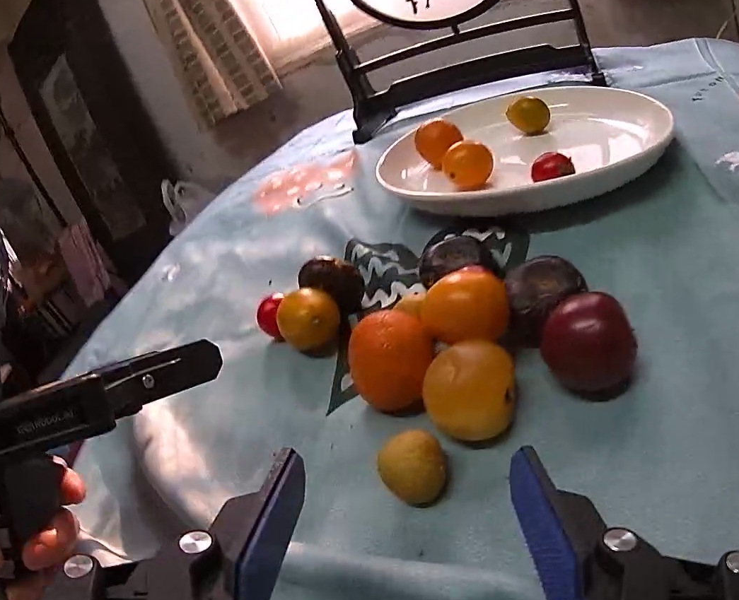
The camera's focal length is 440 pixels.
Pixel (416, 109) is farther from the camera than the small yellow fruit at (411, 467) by 50.8 cm.
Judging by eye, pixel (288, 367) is 26.0 cm from the camera.
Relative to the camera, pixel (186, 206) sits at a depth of 126.9 cm.
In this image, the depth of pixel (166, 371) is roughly 16.3 cm.
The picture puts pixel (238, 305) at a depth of 35.9 cm.
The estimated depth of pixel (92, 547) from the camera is 19.4 cm.
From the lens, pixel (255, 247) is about 43.8 cm away.
